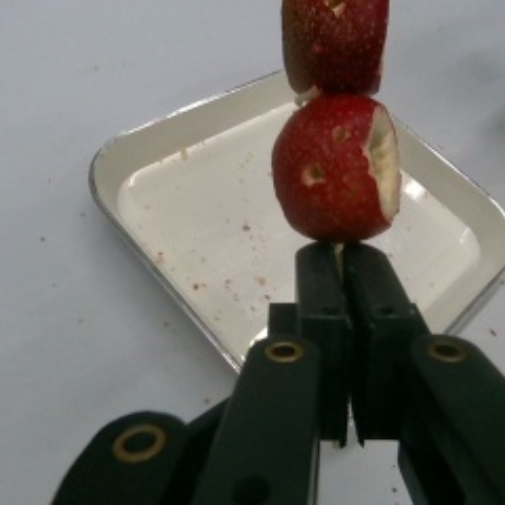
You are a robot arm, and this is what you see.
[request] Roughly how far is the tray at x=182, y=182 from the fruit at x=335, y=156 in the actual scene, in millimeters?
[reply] 133 millimeters.
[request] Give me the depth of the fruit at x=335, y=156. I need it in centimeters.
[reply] 9 centimeters.
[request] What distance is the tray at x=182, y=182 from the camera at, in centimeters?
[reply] 21 centimeters.
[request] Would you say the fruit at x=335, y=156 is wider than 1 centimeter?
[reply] Yes.
